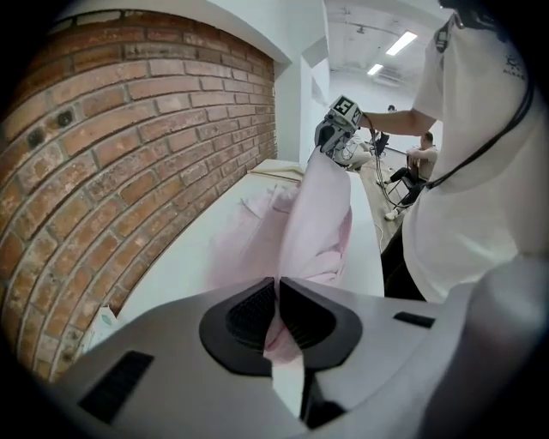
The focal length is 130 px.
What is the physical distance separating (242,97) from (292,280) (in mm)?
740

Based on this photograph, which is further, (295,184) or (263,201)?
(295,184)

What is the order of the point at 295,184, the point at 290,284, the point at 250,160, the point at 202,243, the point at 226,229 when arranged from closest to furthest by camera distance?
the point at 290,284 → the point at 202,243 → the point at 226,229 → the point at 295,184 → the point at 250,160

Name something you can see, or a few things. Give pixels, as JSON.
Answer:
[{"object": "brick wall", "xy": [129, 171]}]

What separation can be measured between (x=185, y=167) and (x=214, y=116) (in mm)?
228

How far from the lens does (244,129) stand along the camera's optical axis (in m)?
0.579

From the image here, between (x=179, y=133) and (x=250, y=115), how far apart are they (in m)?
0.425

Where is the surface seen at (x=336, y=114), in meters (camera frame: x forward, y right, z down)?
(0.324, 0.196, -0.320)

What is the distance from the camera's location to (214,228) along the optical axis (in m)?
0.377

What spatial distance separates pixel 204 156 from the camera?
416 millimetres

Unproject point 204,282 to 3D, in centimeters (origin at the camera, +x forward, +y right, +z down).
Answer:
(25.6, -15.9, 15.3)

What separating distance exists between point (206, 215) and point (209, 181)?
0.143m

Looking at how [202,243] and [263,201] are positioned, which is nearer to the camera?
[202,243]

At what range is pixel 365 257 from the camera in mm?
287

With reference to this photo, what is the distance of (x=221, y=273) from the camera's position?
10.47 inches

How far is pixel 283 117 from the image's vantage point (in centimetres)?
82.1

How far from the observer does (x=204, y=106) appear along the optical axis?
1.108 feet

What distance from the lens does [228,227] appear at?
1.237 feet
